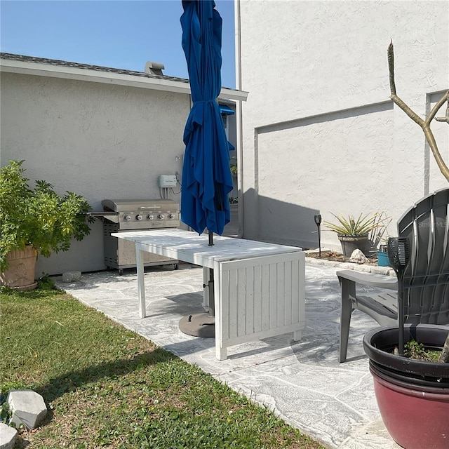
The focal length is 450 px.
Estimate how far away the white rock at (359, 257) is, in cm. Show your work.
Endpoints: (349, 259), (367, 259)
True size ~ 32.8 cm
Size in pixels = 367 - 349 = 18 px
Depth = focal length * true size / size in pixels = 450 * 32.8 / 18 = 820.0 cm
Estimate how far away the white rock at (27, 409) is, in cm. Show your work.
Endpoints: (9, 409), (47, 409)
True size ~ 22.7 cm
Size in pixels = 47 - 9 = 38 px
Depth = focal length * true size / size in pixels = 450 * 22.7 / 38 = 268.8 cm
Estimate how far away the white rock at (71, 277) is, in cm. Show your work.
Endpoints: (62, 278), (81, 275)
True size ~ 31.2 cm
Size in pixels = sqrt((81 - 62)**2 + (278 - 275)**2) = 19 px
Depth = focal length * true size / size in pixels = 450 * 31.2 / 19 = 738.9 cm
